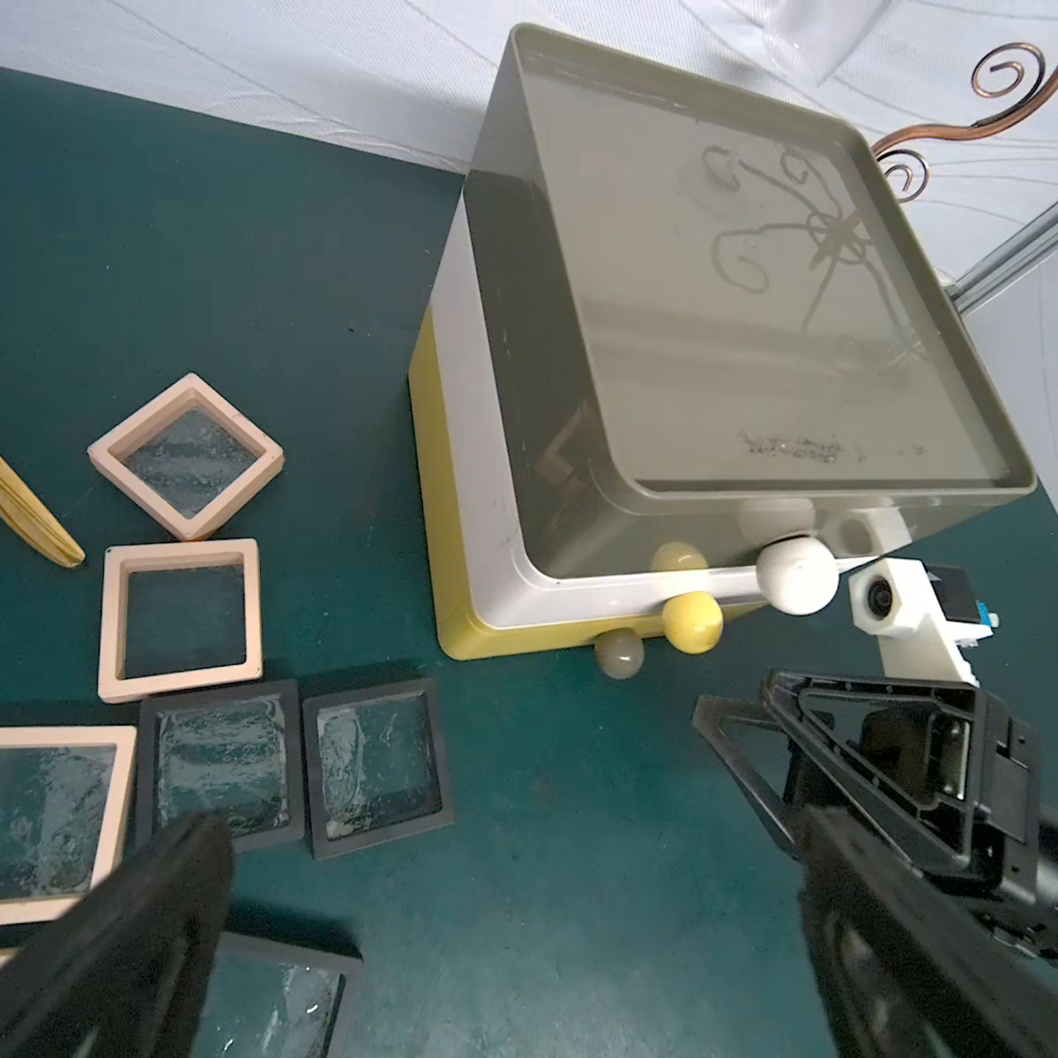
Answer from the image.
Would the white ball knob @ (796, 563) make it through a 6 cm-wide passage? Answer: yes
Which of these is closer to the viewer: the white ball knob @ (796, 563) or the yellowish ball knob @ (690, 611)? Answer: Looks like the white ball knob.
